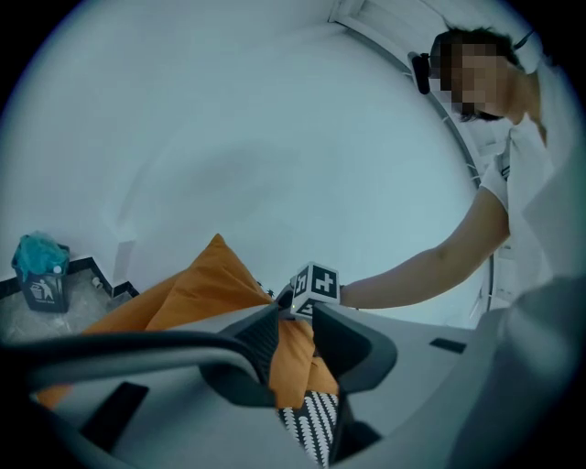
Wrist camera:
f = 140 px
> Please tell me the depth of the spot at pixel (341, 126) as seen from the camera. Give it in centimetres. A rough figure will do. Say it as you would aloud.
fifty-six centimetres
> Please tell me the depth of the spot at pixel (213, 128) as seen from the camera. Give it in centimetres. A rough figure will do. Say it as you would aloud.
forty-seven centimetres
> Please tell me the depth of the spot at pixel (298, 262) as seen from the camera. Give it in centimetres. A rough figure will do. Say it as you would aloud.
sixty centimetres
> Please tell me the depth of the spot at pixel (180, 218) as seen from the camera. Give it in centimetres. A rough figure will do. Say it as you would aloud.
forty-nine centimetres
